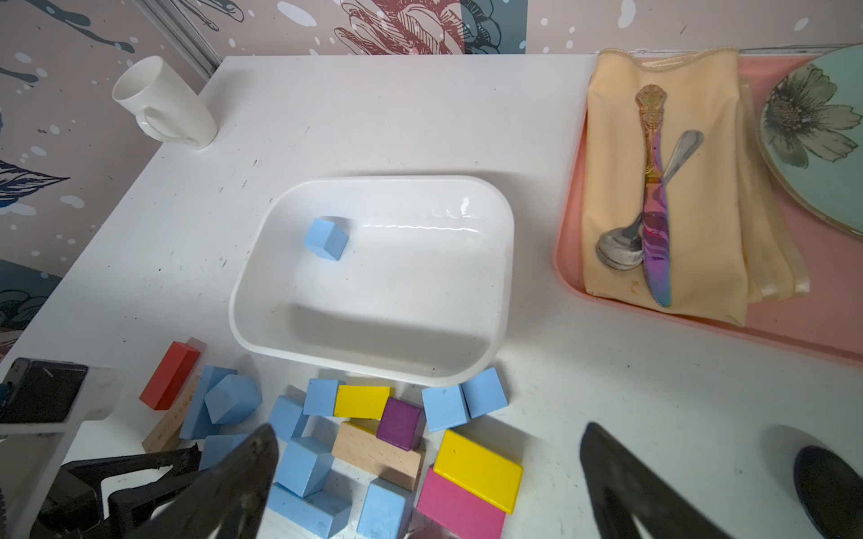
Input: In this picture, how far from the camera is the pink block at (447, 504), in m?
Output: ~0.218 m
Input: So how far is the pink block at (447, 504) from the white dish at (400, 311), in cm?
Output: ~15.0 cm
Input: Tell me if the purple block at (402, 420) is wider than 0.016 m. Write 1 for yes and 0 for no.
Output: 1
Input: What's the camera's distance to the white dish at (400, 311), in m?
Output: ~0.299 m
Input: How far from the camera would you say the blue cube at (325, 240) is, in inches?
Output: ~12.5 in
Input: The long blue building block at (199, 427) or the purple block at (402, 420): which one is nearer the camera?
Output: the purple block
